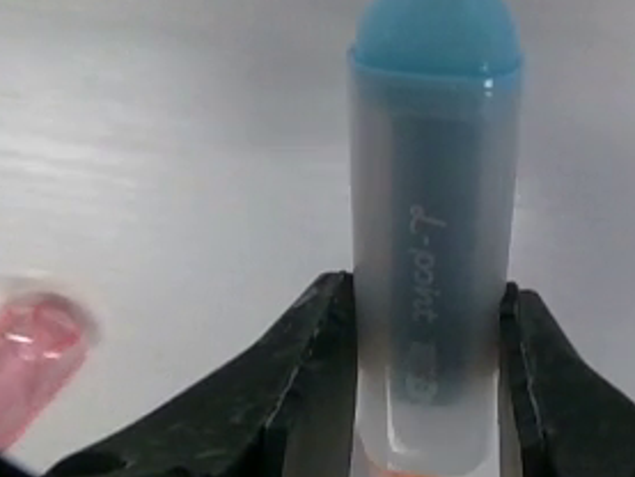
Input: Report the depth value at pixel x=381, y=228.
1) 0.180 m
2) 0.128 m
Output: 2
Input: What distance separates pixel x=26, y=51 from the camera?
1) 0.321 m
2) 0.194 m
3) 0.532 m
Output: 2
Input: how far away is pixel x=519, y=255 from the camera in this shot
1) 0.115 m
2) 0.980 m
3) 0.235 m
4) 0.480 m
Output: 3
Input: Is pixel x=306, y=425 farther from the camera than pixel x=10, y=315?
1) No
2) Yes
Output: 1
Input: Is pixel x=72, y=138 less than 0.4 m out from the lens?
1) No
2) Yes
Output: 2
Input: Does pixel x=413, y=324 fall at a range of less than 0.055 m from the camera?
1) No
2) Yes
Output: 1
Input: Pixel x=413, y=324 from pixel x=519, y=255, distance?
1) 0.108 m
2) 0.064 m
3) 0.039 m
Output: 1
Input: How far is it from pixel x=306, y=425 over to pixel x=381, y=228?
1) 0.086 m
2) 0.039 m
Output: 2
